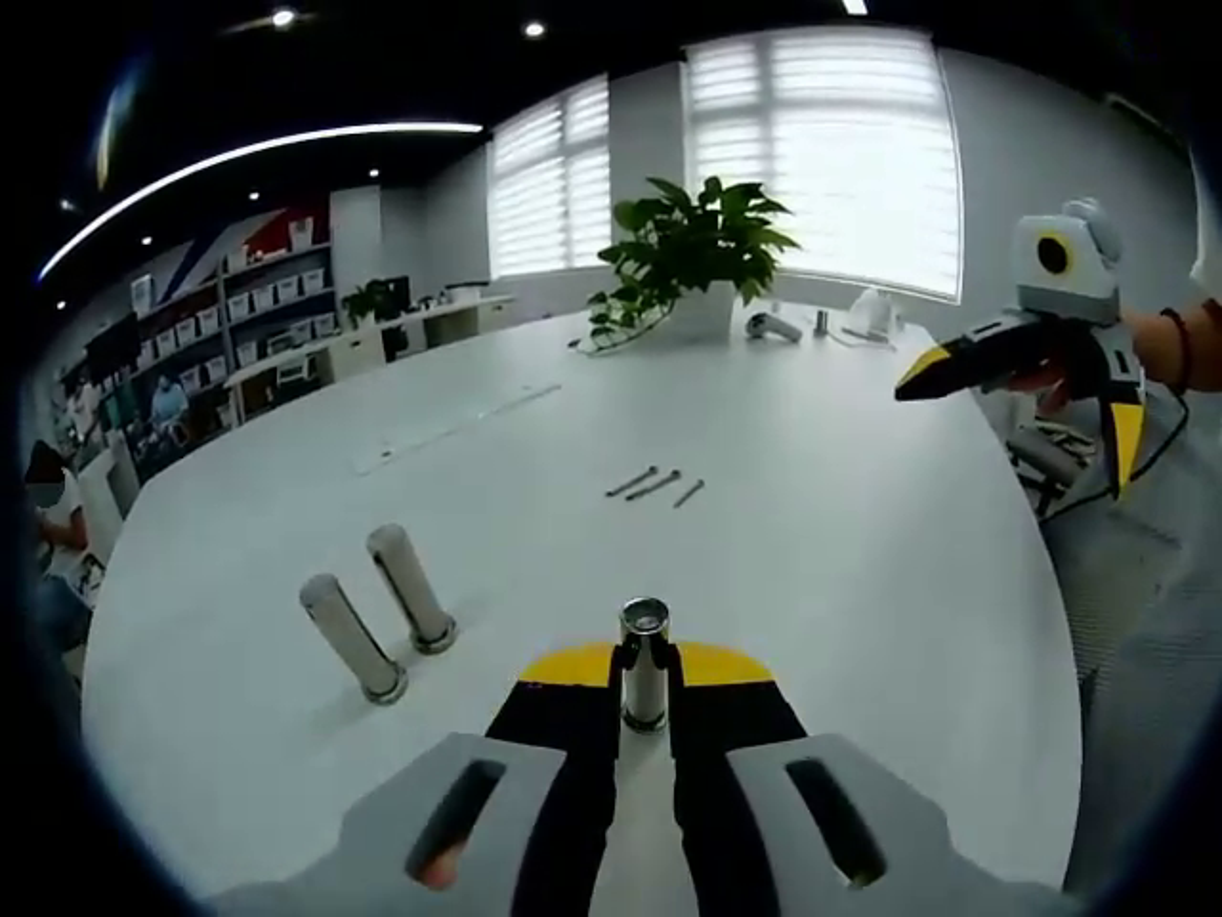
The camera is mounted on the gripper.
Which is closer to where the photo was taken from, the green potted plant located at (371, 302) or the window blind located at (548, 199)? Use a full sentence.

Measured from the camera, the closer of the green potted plant located at (371, 302) and the window blind located at (548, 199) is the green potted plant.

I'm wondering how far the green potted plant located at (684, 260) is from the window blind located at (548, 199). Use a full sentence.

The window blind located at (548, 199) and the green potted plant located at (684, 260) sit about 317.0 centimeters from each other.

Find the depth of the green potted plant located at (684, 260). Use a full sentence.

The depth of the green potted plant located at (684, 260) is 71.1 centimeters.

